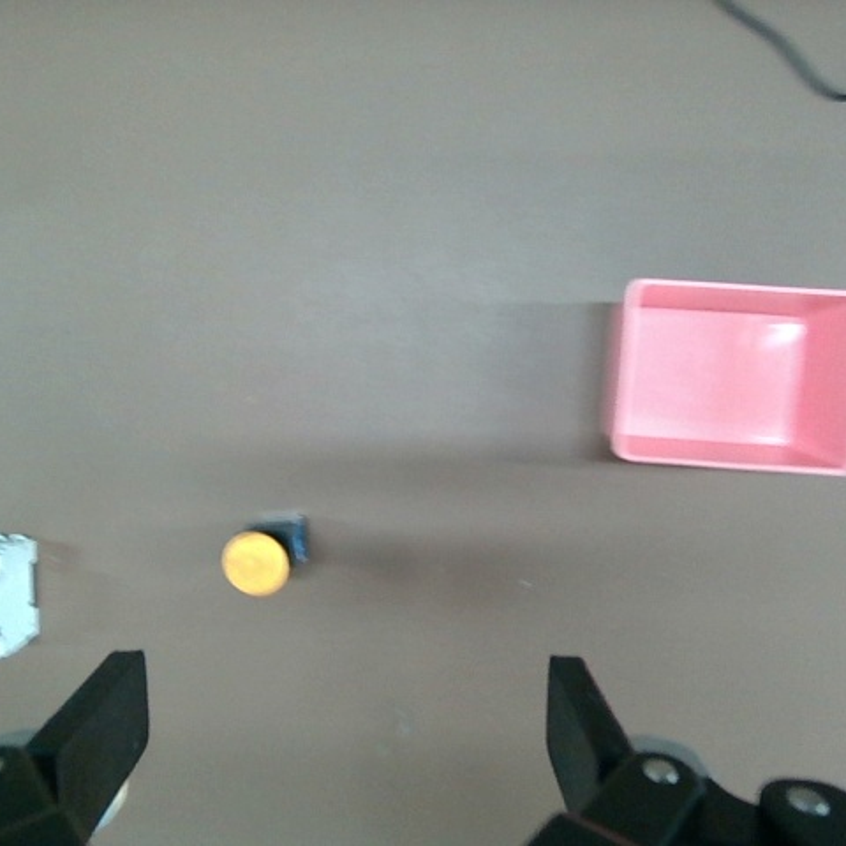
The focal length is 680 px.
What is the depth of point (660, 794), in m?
0.10
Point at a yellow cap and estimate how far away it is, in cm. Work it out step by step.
Position in the image: (256, 563)
Edge pixels: (222, 564), (288, 564)
Size in the image = 288 − 222 = 66 px
Physical size ≈ 4.1 cm
Distance = focal length × physical size ÷ size in the image = 680 × 4.1 ÷ 66 = 42.2 cm
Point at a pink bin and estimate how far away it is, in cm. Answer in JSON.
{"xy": [741, 378], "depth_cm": 46.9}
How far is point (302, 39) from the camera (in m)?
0.47
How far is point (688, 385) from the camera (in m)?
0.47
